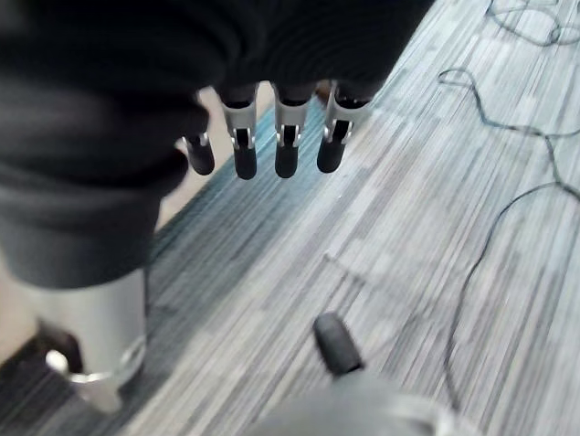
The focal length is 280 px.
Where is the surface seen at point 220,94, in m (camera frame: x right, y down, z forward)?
(-0.034, -0.060, 0.145)

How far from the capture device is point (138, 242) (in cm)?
12.6

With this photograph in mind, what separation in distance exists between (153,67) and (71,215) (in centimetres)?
5.9

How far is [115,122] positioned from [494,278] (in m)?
0.658

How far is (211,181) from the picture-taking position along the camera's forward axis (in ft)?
2.343

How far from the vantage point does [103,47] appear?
65mm

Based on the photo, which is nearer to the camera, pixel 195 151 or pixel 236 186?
pixel 195 151

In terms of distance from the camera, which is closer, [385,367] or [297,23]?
[297,23]

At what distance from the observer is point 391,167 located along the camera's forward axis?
70.3cm

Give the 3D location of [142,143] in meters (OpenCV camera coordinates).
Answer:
(-0.045, -0.023, 0.089)

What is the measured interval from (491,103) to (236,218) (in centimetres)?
72.9

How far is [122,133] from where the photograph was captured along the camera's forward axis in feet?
0.270

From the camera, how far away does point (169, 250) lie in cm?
62.3

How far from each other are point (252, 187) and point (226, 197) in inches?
2.69

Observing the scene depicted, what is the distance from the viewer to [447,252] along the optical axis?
58.4cm

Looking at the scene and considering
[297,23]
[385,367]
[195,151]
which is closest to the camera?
[297,23]

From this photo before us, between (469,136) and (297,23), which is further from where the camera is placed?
(469,136)

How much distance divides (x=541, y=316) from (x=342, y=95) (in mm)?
626

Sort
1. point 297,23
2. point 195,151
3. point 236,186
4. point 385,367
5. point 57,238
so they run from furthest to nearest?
point 236,186, point 385,367, point 195,151, point 57,238, point 297,23

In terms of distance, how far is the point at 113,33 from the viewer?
6.4 cm

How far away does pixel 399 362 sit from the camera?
485 mm

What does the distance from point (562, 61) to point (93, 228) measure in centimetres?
121.5

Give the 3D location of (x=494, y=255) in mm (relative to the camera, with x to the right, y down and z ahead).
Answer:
(400, 75, 578)
